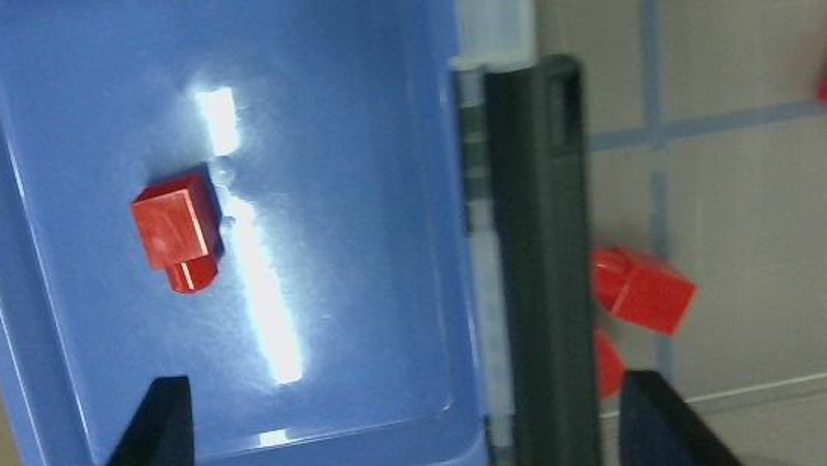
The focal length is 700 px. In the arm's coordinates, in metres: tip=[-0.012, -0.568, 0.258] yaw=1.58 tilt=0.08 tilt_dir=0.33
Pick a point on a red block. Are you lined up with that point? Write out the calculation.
Red block: at (173, 212)
Where the gripper would land: (359, 165)
Offset right in the picture: about -0.093 m
Offset up in the picture: about -0.012 m
Picture right, in the arm's axes = (cos(yaw), sin(yaw)) = (cos(1.58), sin(1.58)) = (-0.009, 1.000)
Picture up, in the arm's axes = (-sin(yaw), cos(yaw)) = (-1.000, -0.009)
Move = offset right * picture right + offset up * picture up = -0.093 * (-0.009, 1.000) + (-0.012) * (-1.000, -0.009) = (0.013, -0.093) m
New position = tip + move = (-0.012, -0.568) + (0.013, -0.093) = (0.001, -0.661) m
Length of the move = sqrt(0.013^2 + (-0.093)^2) = 0.094 m
Lined up (within 0.02 m)? 0.094 >= 0.02, so no
